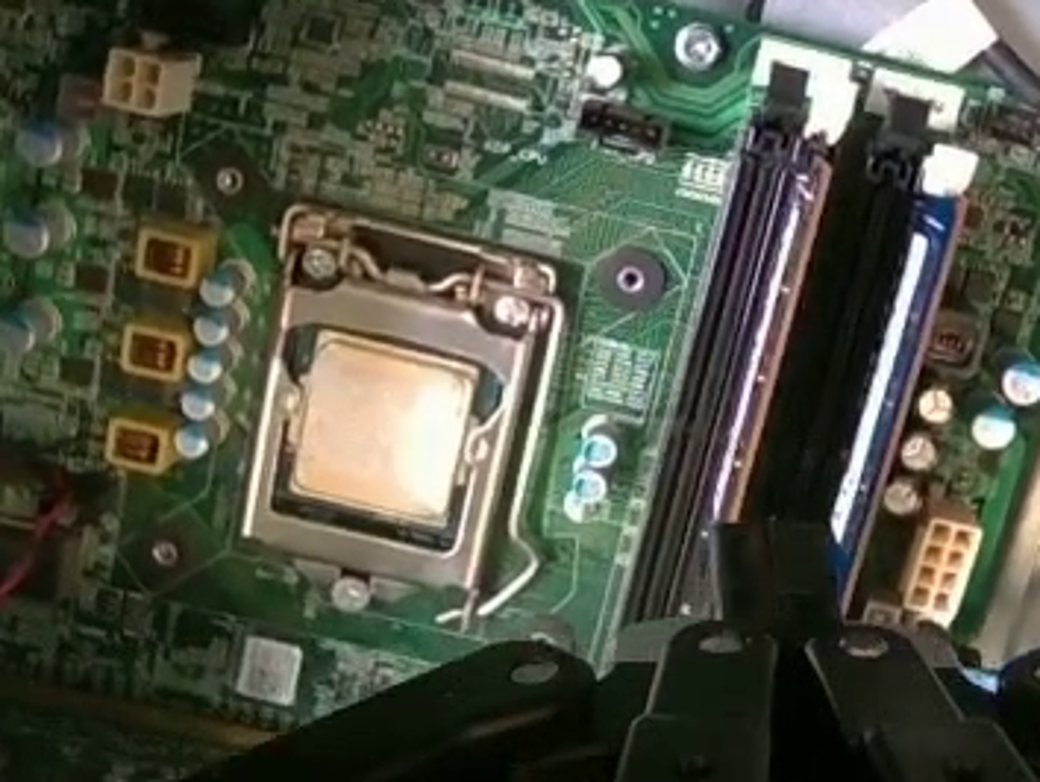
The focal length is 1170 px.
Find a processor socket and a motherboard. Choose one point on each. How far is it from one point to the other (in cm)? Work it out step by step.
Processor socket: at (418, 339), depth ≈ 20.9 cm
Motherboard: at (333, 298), depth ≈ 20.9 cm
Difference in the image plane ≈ 1.7 cm
Depth difference = 20.9 - 20.9 = 0.0 cm
Distance = √(difference in the image plane² + depth difference²) = √(1.7² + 0.0²) = 1.7 cm
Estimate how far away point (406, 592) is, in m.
0.222
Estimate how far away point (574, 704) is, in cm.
10.8
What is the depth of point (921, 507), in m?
0.212
